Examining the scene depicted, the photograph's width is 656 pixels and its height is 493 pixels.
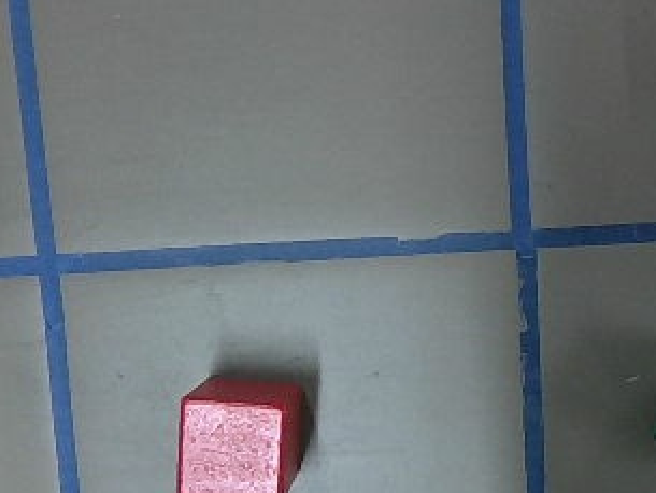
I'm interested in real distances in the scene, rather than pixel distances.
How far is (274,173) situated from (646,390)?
22.0 cm

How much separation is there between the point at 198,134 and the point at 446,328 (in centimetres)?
15.8

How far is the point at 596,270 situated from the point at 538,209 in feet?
0.140

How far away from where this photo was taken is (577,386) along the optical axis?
0.500m

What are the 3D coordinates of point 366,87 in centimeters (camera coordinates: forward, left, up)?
(50.4, -2.0, 7.9)

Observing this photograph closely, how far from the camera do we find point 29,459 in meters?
0.536

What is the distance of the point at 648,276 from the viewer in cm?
49.2

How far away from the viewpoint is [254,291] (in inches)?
20.36

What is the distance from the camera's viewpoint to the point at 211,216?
0.517 metres

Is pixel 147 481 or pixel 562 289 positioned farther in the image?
pixel 147 481

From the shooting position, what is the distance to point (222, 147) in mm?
514

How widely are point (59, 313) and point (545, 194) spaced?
0.256m

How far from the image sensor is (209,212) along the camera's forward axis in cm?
51.7

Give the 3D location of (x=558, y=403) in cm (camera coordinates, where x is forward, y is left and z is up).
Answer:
(50.2, -11.8, -8.1)

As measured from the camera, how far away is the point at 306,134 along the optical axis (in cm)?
50.9

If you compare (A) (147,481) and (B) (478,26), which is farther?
(A) (147,481)

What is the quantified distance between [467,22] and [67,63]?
200 millimetres

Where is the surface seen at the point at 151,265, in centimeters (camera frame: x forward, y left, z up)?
(52.2, 8.9, -1.0)

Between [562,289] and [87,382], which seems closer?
[562,289]

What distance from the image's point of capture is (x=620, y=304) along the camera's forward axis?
495mm

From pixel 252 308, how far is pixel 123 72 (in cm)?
13.4
